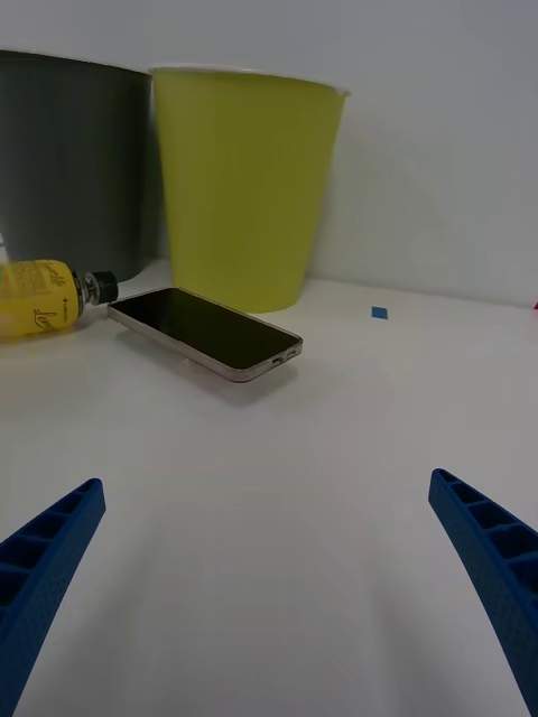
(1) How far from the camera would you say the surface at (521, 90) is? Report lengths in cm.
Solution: 49.7cm or so.
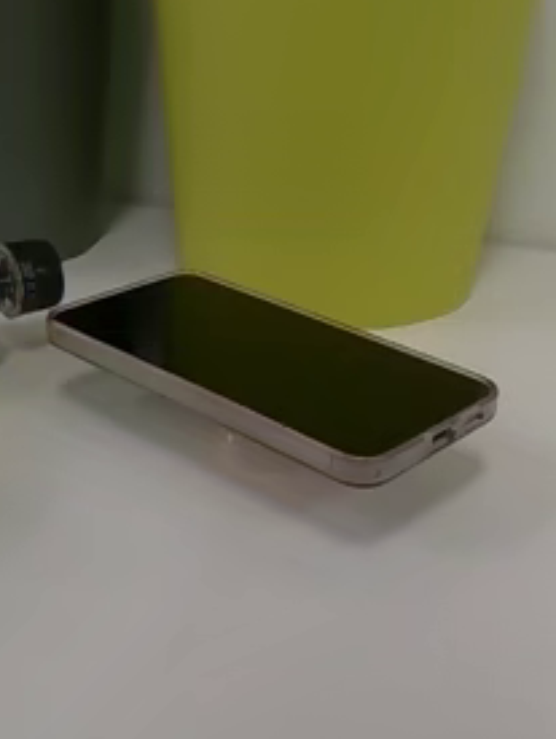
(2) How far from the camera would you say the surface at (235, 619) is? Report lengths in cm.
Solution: 30.5cm or so.
